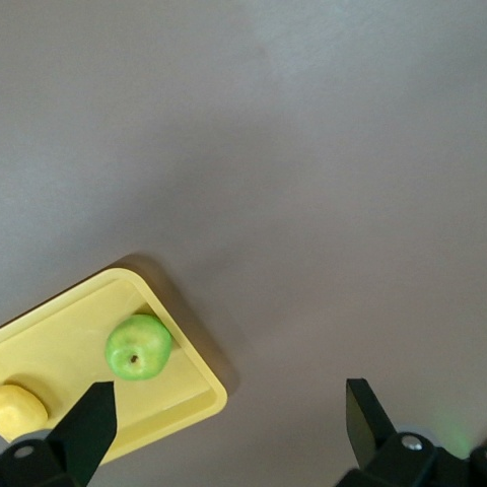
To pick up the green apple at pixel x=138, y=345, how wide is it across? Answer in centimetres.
roughly 7.8 cm
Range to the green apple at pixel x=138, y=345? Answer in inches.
18.8 in from the camera.
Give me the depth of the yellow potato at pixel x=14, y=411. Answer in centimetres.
54.6 cm from the camera.
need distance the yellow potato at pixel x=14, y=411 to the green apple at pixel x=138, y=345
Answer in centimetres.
I'd say 23.5 cm.
